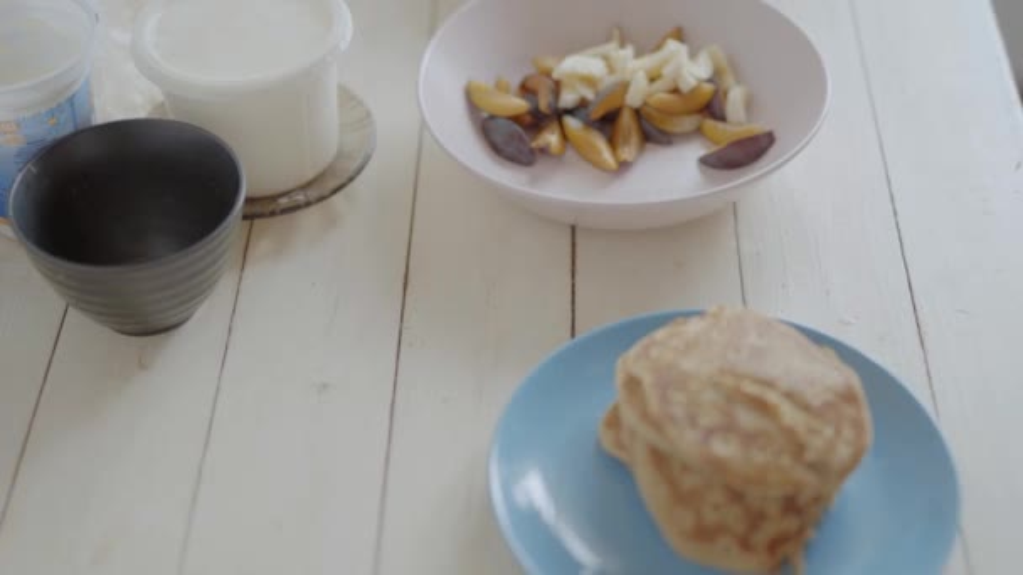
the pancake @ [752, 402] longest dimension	4.2 in
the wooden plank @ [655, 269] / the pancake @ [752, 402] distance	7.5 in
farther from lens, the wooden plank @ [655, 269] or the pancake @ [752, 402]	the wooden plank
